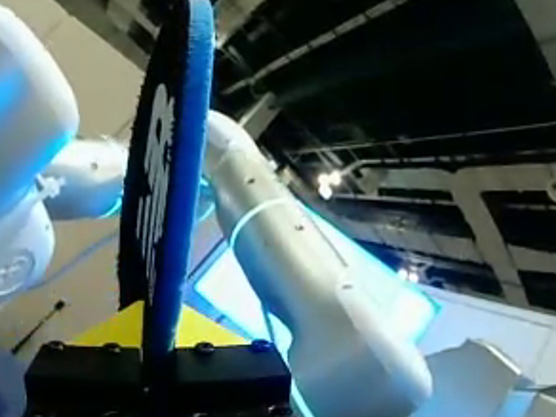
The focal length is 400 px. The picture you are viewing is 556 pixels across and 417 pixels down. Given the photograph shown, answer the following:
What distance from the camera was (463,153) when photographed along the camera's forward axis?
5750 millimetres

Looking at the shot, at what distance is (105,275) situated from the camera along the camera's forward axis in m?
1.924

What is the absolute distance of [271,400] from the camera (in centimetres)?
8.0

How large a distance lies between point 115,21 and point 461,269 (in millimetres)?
8884

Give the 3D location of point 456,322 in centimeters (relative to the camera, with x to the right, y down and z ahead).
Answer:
(161.0, 101.6, 320.8)

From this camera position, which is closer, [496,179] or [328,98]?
[496,179]

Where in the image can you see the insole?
(172,139)

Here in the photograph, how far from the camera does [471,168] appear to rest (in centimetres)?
588.2

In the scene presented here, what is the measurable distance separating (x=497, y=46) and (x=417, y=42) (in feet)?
3.598

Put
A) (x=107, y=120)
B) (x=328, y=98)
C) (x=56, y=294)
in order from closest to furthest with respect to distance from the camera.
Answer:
(x=56, y=294) → (x=107, y=120) → (x=328, y=98)

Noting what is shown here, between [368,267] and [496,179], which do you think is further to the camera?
[496,179]

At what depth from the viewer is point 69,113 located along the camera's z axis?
165 mm

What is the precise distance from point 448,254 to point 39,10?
26.204ft

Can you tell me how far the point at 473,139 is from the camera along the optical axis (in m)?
5.405

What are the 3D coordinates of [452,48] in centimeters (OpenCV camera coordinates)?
(227.6, -181.0, 439.6)

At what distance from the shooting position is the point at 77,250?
186.5 centimetres

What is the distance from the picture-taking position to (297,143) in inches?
317.16

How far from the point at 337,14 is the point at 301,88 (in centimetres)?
187.2
